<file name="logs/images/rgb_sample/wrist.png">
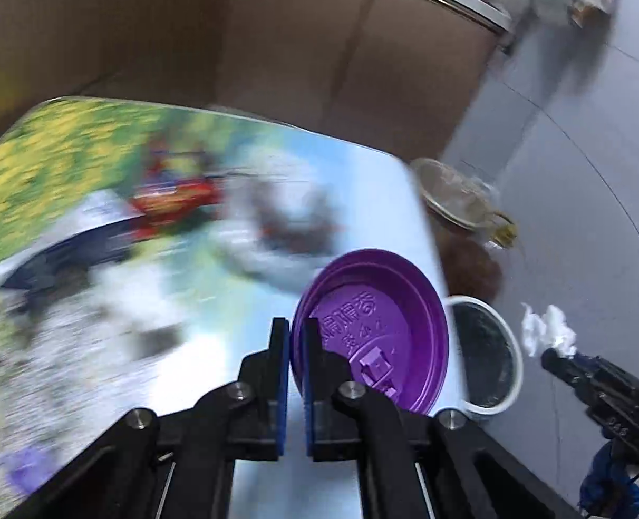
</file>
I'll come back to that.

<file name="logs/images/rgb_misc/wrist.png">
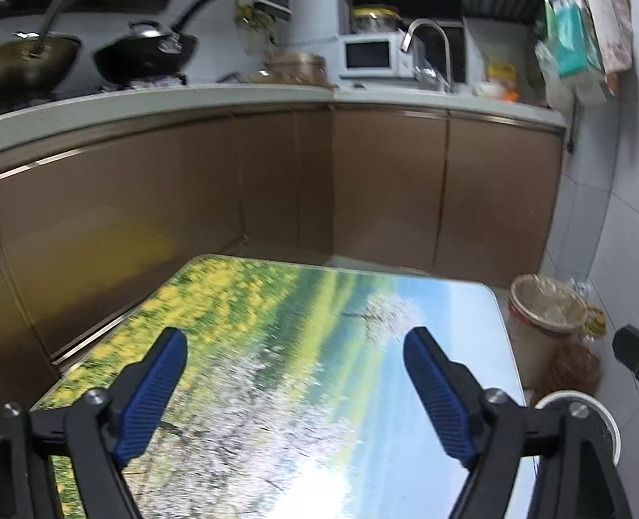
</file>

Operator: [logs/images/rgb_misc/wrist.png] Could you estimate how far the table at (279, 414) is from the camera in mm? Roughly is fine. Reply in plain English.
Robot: The estimated depth of the table at (279, 414) from the camera is 323mm.
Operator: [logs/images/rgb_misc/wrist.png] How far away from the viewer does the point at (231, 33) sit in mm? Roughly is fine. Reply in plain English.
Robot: Seen from the camera, the point at (231, 33) lies at a depth of 1264mm.
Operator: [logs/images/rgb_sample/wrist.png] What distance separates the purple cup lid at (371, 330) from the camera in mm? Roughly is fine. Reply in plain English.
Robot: The distance from the camera to the purple cup lid at (371, 330) is 141mm.
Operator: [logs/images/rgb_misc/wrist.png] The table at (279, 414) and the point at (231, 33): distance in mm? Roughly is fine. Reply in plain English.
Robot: A string stretched from the table at (279, 414) to the point at (231, 33) would measure 1630mm.
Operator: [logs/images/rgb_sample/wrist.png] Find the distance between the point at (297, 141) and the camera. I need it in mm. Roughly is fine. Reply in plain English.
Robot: Along the camera's viewing axis, the point at (297, 141) is 408mm out.
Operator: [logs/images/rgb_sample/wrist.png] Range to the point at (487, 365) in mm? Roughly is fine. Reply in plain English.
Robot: The z-distance from the camera to the point at (487, 365) is 617mm.
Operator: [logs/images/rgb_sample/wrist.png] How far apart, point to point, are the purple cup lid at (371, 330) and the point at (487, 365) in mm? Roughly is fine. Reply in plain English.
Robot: Taking depth into account, the purple cup lid at (371, 330) and the point at (487, 365) are 625mm apart.
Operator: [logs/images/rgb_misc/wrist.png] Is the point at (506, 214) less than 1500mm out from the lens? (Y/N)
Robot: Y
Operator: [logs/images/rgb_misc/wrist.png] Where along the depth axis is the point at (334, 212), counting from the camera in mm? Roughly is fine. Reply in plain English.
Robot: The camera sees the point at (334, 212) at a depth of 1368mm.
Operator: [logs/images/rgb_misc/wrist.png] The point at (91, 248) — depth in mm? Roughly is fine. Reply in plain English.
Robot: Looking through the camera, the point at (91, 248) is about 431mm away.
